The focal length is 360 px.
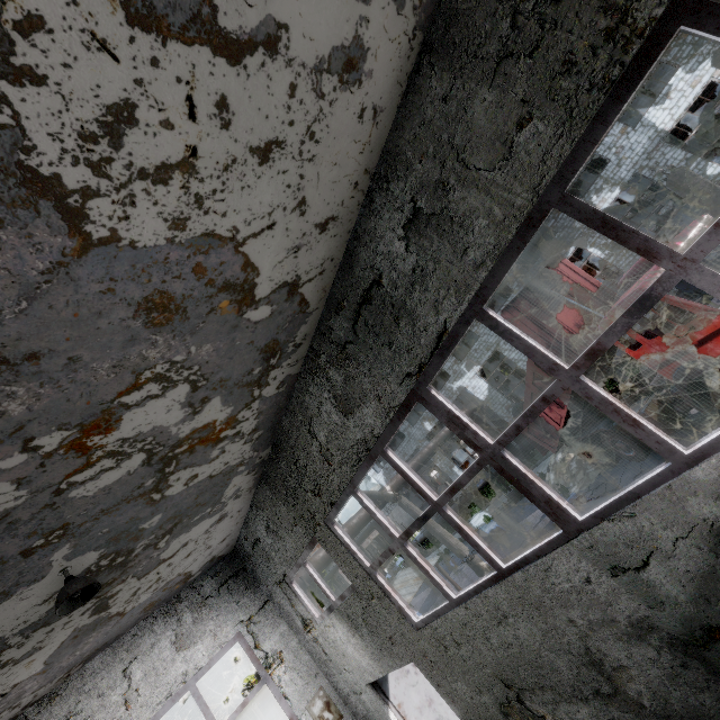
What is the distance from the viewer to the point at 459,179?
367 cm

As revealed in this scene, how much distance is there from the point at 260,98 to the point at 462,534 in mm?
5526

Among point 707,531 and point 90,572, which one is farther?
point 90,572

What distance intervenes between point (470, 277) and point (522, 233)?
0.65 m

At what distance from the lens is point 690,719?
12.6ft

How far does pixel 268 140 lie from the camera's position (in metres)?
3.01

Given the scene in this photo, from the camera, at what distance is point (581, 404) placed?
13.0 m

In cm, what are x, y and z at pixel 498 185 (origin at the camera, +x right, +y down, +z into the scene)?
(134, -168, 346)

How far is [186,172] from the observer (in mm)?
2699

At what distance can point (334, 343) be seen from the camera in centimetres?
550

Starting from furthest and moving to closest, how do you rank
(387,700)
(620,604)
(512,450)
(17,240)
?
(512,450) > (387,700) > (620,604) > (17,240)

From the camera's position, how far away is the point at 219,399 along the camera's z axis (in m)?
5.03

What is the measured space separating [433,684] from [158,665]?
6527 millimetres

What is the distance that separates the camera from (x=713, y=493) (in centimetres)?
314

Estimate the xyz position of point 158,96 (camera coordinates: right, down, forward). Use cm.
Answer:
(-127, -166, 227)

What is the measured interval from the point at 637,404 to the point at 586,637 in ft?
25.5

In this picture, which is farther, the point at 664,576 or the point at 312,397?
the point at 312,397

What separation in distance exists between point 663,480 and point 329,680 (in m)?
10.0

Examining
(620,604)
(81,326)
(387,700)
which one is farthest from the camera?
(387,700)

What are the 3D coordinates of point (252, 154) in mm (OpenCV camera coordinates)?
(-892, -1704, 2988)

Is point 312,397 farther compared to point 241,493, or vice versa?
point 241,493

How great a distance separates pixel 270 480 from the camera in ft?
26.5

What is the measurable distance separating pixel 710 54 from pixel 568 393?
20.0 metres
